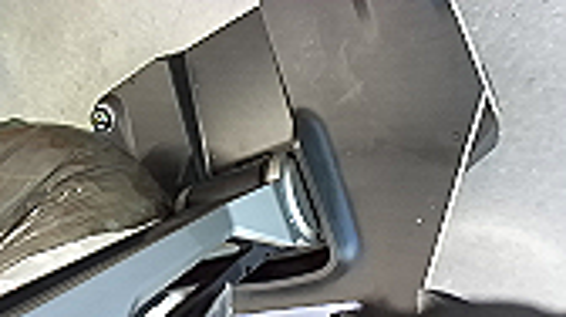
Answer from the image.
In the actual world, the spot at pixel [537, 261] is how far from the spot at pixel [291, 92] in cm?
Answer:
57.1
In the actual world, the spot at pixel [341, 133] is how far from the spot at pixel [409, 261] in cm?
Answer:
17.7
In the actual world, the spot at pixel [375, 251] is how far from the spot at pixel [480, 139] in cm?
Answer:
17.9
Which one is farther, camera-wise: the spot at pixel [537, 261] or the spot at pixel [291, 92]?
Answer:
spot at pixel [537, 261]
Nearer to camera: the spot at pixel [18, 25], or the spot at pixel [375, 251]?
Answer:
spot at pixel [375, 251]
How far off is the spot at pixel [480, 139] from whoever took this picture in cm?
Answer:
34.9
